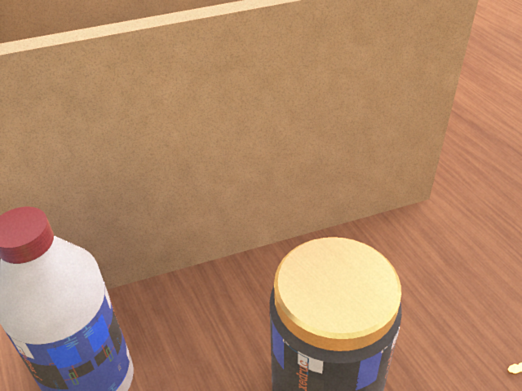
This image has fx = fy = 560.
Compared with the bottle at x=58, y=309, is the spot at x=232, y=54 farther from the camera?
Yes.

How much more distant from the viewpoint is the spot at x=81, y=28 than the spot at x=264, y=352?
Approximately 0.147 metres.

depth from camera for the jar at x=333, y=318
Approximately 0.282 metres.

Work out how far the spot at x=81, y=28 is from the jar at x=333, y=318.
Approximately 0.427 metres.

need distance the bottle at x=58, y=309 to the spot at x=124, y=119
Approximately 0.127 metres.

Not the pixel distance, the real one: how far is the spot at x=384, y=273 from the spot at x=232, y=54?
Approximately 0.168 metres.

